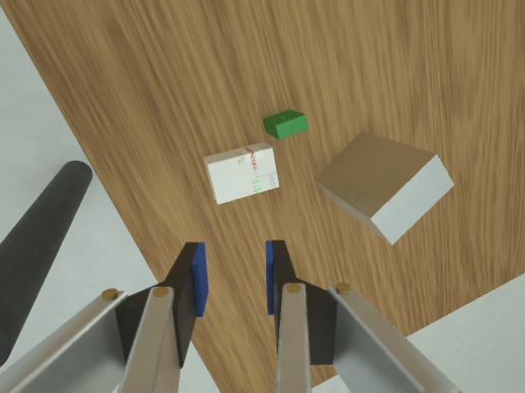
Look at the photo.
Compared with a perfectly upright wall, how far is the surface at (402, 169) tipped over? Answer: Approx. 0°.
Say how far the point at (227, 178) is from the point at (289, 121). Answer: Approx. 104 mm.
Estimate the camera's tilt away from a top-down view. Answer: Approx. 27°.
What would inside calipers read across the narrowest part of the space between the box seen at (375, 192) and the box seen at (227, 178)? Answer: Approx. 67 mm.
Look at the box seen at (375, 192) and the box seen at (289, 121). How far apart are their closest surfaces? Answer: Approx. 87 mm.
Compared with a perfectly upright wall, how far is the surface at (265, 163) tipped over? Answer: Approx. 90°.
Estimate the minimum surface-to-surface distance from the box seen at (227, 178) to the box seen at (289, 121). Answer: Approx. 13 mm.
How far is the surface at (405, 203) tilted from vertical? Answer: Approx. 90°.
